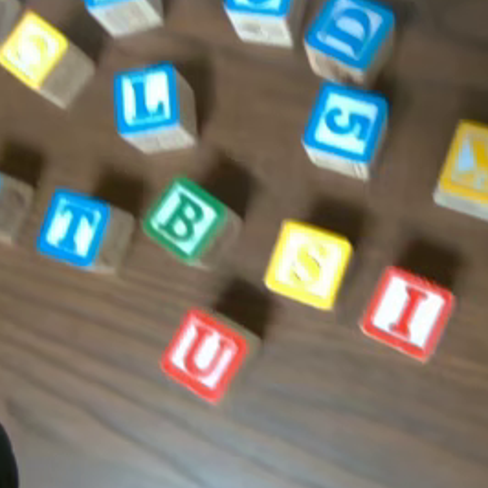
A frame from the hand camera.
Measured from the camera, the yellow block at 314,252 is 25.3 centimetres away.
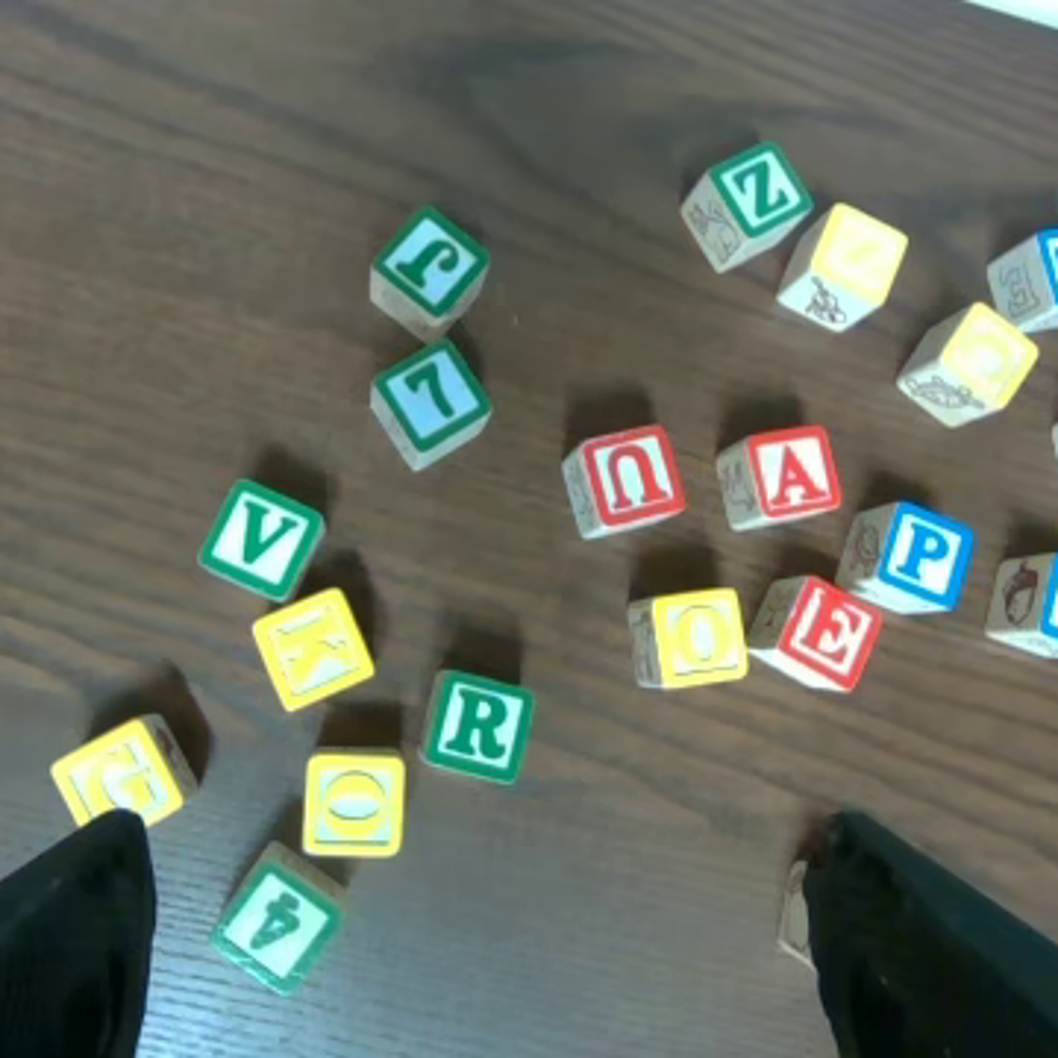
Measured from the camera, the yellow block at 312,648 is 29.7 centimetres away.
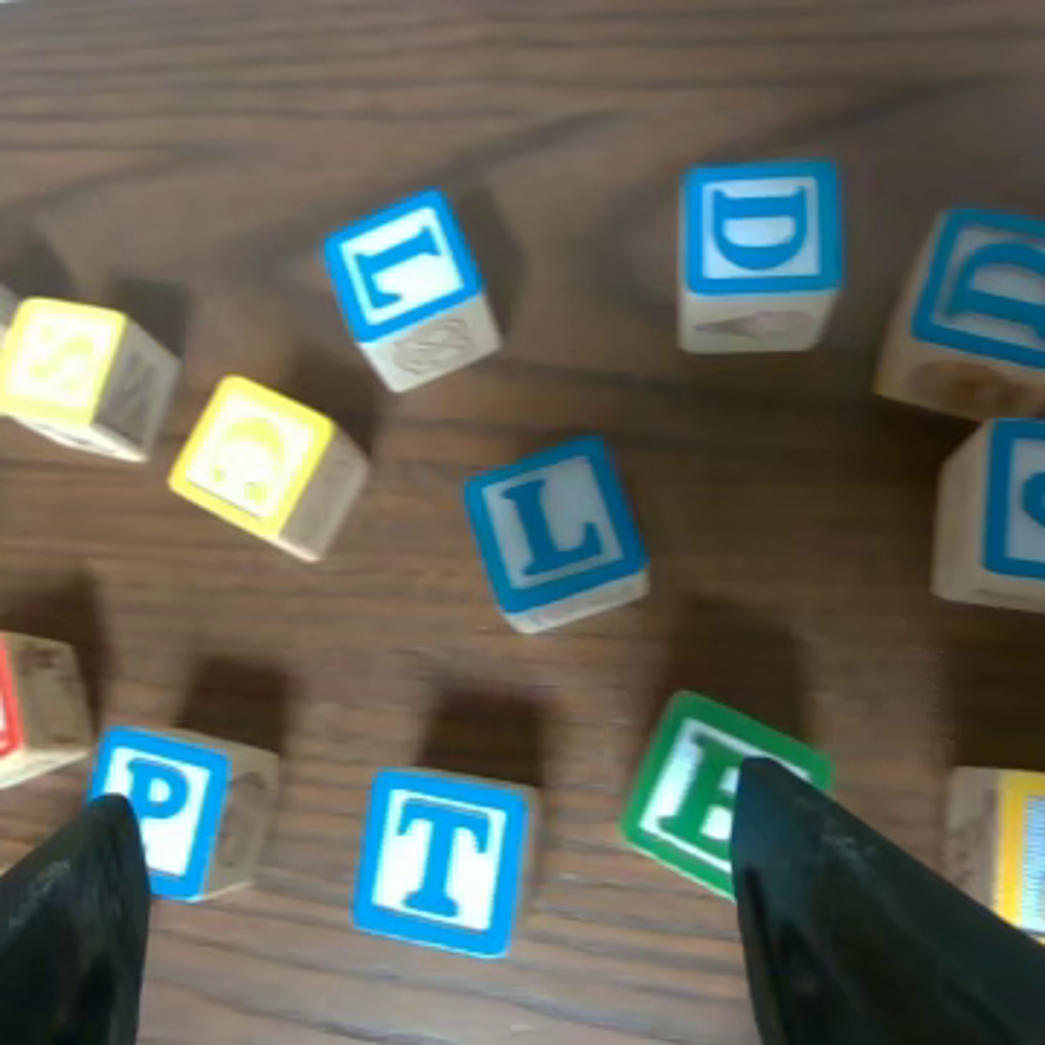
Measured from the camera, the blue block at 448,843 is 17.9 centimetres away.
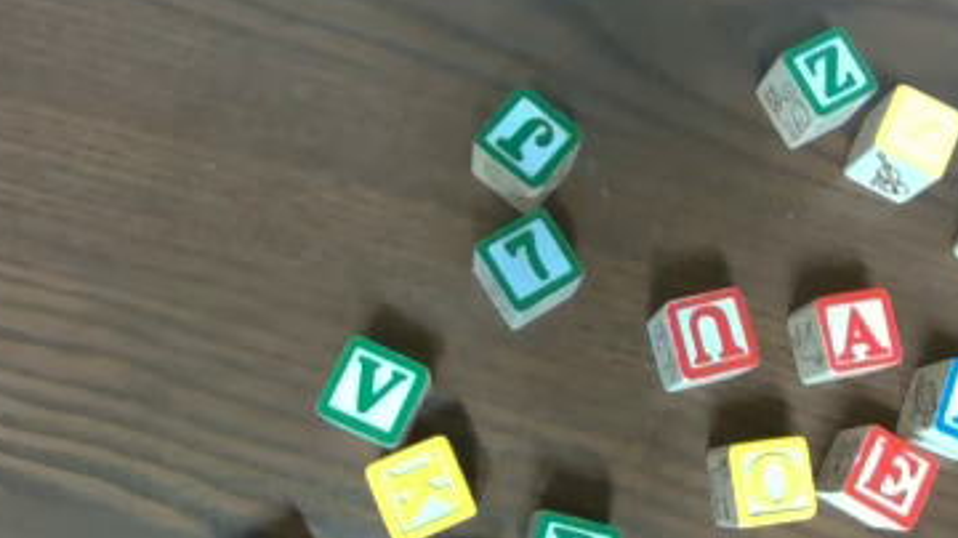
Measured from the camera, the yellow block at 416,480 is 29.6 centimetres away.
